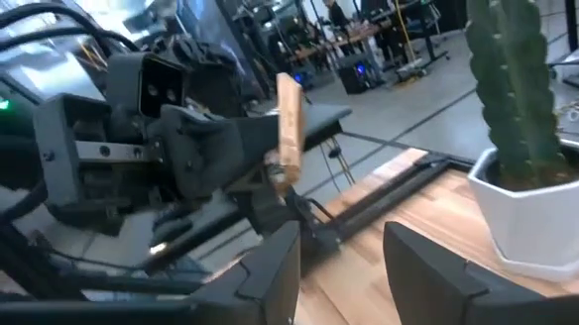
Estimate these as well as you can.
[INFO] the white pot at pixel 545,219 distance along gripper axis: 226 millimeters
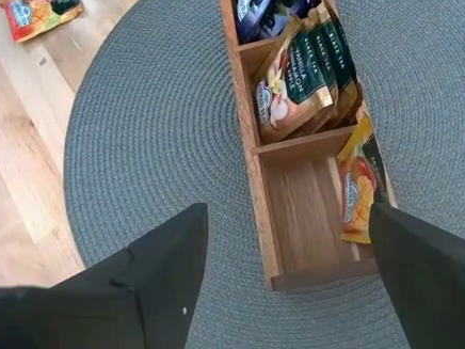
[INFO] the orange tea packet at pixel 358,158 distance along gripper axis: 92 millimeters
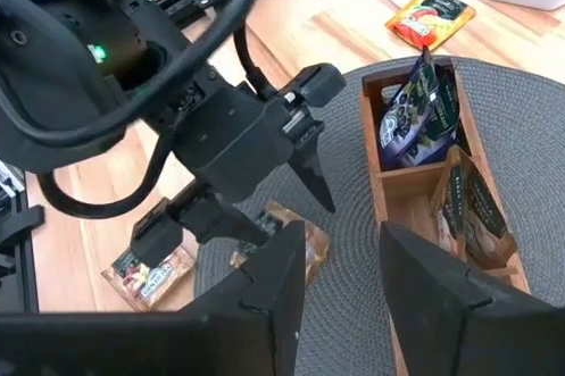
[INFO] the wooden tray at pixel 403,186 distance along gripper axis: 155 millimeters
